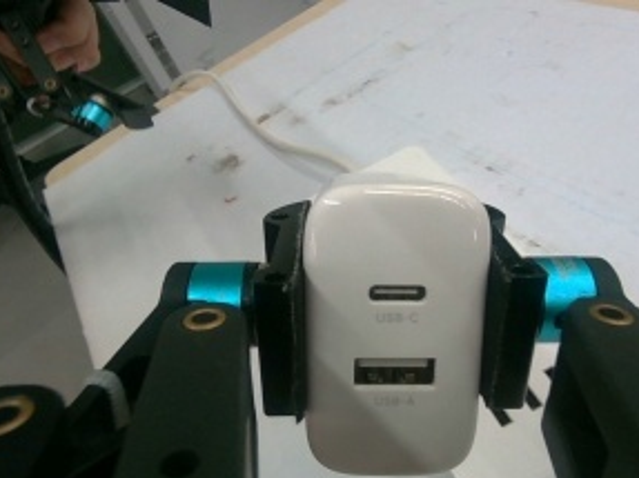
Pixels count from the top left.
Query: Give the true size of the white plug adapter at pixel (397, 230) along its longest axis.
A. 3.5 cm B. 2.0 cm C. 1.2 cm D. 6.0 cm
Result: D
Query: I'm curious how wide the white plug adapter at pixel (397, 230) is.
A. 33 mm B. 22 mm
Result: A
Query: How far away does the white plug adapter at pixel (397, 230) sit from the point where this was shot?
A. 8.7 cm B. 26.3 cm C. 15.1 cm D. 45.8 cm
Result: A
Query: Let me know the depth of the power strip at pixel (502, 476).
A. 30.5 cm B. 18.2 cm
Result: B
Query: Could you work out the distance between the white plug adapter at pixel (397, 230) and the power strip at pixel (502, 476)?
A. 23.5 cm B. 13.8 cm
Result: B
